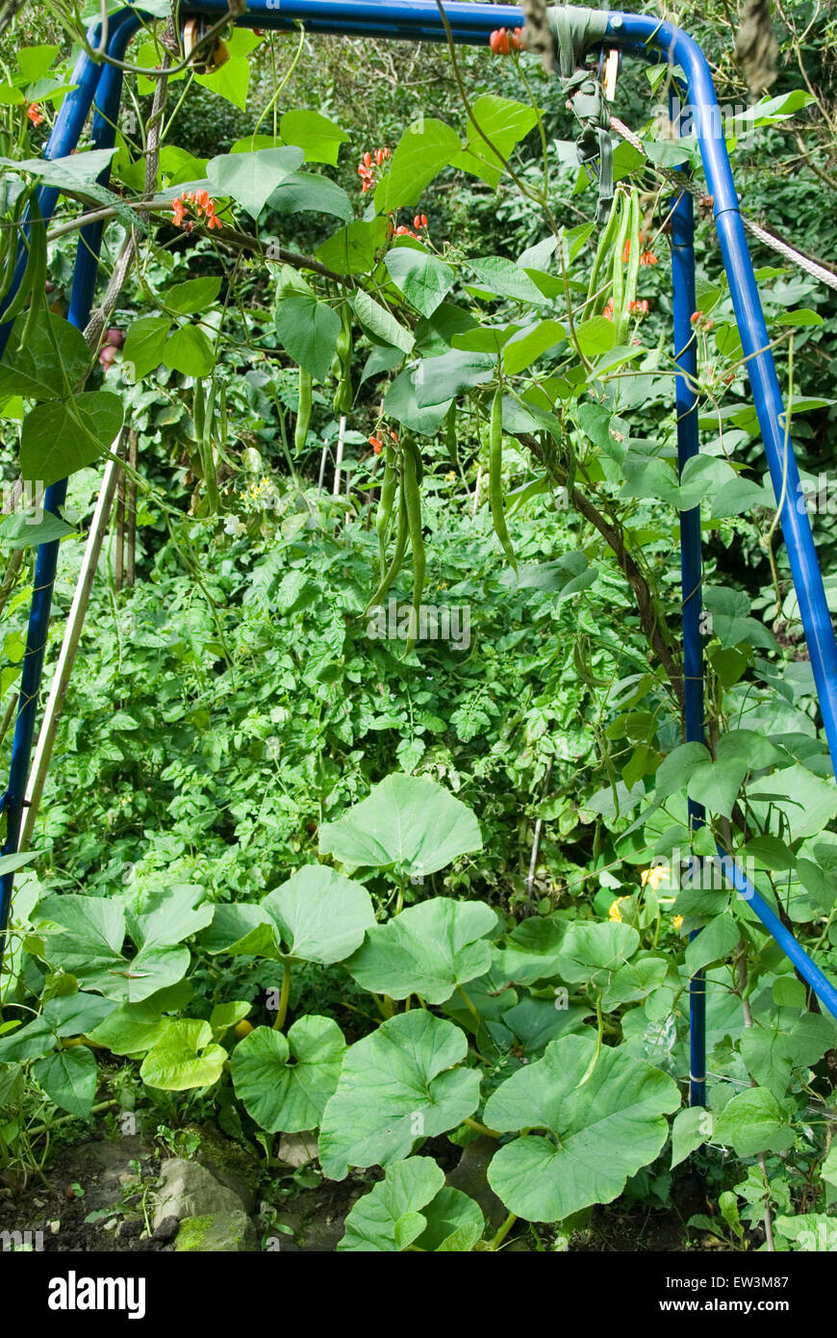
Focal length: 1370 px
length (the green bean pod at pixel (414, 532)) (m)	0.25
width across the heart-shaped green leaf at pixel (576, 1128) (m)	0.26
